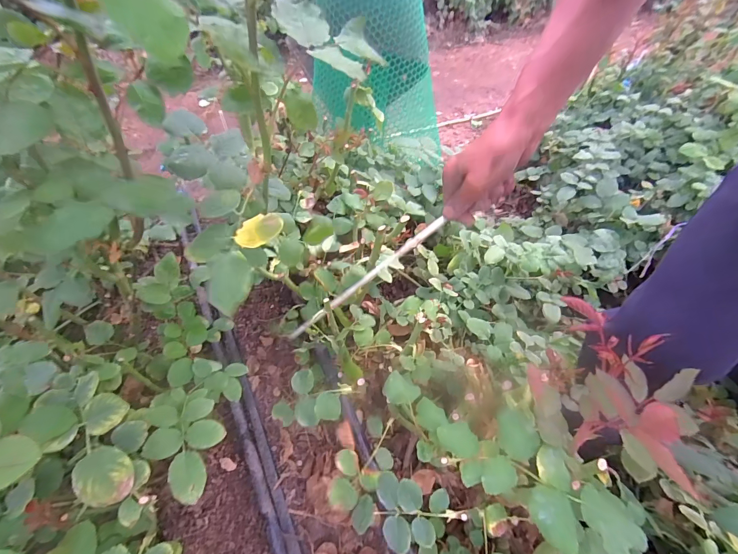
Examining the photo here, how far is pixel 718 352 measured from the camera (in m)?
0.31

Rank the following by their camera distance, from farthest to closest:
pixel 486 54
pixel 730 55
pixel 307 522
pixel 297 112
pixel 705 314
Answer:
1. pixel 486 54
2. pixel 730 55
3. pixel 307 522
4. pixel 705 314
5. pixel 297 112

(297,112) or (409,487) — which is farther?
(409,487)

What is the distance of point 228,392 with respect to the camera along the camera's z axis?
1.422 feet

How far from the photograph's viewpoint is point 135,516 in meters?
0.33

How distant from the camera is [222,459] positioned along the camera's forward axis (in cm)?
49.9

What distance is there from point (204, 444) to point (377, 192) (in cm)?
41.4

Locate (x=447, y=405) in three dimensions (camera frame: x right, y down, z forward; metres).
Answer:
(0.115, 0.190, 0.512)

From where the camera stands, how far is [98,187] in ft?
0.94

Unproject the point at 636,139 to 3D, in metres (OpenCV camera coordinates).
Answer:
(0.791, -0.405, 1.026)

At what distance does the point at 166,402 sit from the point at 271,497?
0.612 feet

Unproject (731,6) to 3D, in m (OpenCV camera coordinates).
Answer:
(1.295, -0.966, 1.238)

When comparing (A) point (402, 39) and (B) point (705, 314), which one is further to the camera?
(A) point (402, 39)

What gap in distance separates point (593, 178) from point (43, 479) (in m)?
1.14

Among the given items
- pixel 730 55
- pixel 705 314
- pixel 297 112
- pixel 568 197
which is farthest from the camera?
pixel 730 55

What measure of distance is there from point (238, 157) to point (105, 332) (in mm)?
304

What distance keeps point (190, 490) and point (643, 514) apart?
0.46 metres

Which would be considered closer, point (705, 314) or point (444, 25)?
point (705, 314)

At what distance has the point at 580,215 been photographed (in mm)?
1036

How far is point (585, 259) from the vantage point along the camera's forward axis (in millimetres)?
831

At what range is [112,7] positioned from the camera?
157 mm

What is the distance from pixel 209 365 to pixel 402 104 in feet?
2.40

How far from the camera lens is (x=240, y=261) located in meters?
0.26
